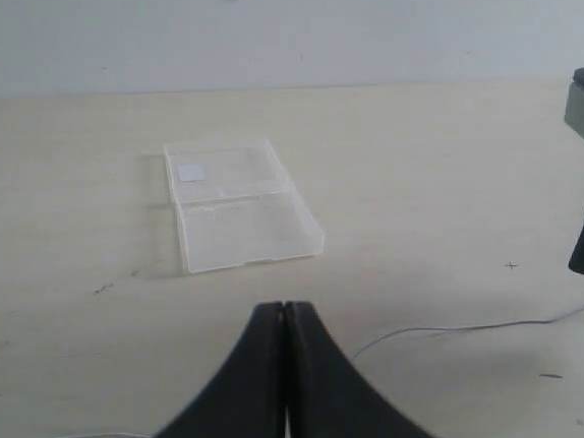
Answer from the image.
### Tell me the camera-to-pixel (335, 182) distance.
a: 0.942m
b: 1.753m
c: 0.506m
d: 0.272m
c

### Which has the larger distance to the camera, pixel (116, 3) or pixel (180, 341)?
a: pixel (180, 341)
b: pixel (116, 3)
b

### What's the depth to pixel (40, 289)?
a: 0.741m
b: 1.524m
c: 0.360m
c

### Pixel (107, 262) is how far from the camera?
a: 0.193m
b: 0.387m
b

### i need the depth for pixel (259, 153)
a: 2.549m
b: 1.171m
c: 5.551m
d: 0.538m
d

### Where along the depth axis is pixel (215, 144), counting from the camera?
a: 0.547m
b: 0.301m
a

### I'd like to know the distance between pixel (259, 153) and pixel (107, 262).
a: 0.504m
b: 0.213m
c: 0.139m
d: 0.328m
b

